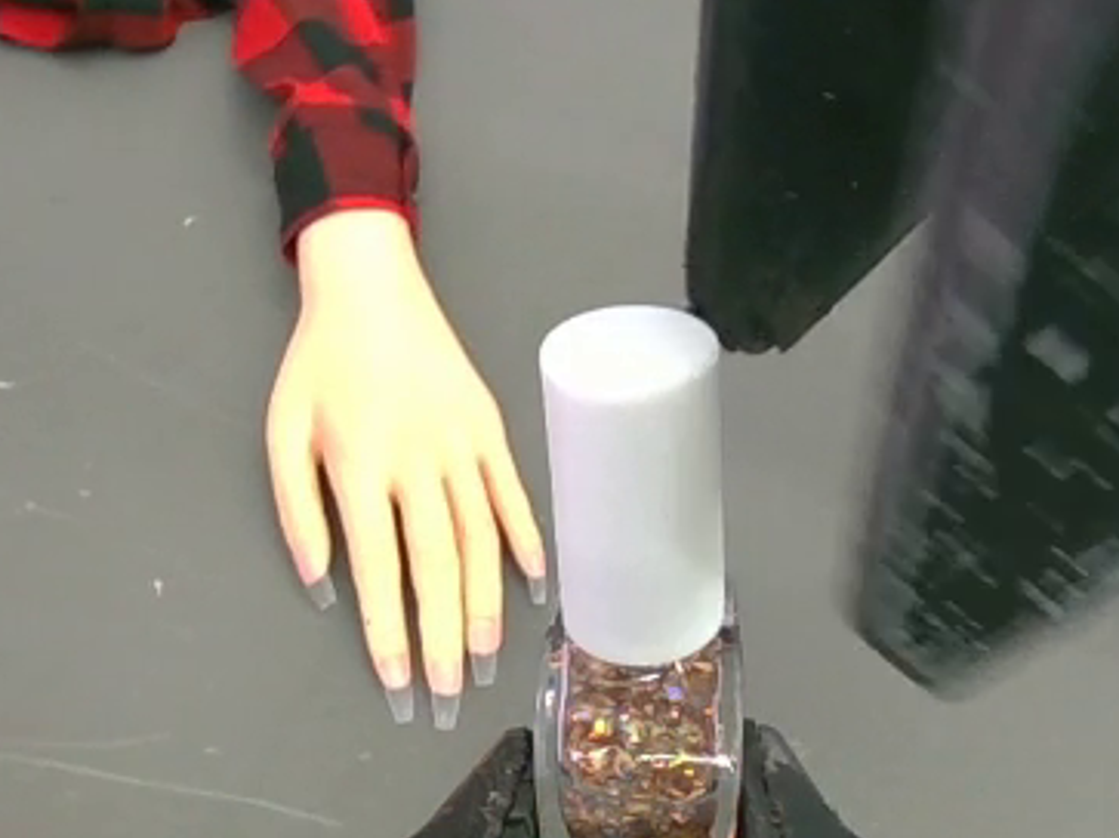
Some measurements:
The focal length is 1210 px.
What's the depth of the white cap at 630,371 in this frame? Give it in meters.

0.101 m.

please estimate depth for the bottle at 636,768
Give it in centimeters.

11.5 cm.

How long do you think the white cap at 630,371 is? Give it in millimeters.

33 mm.

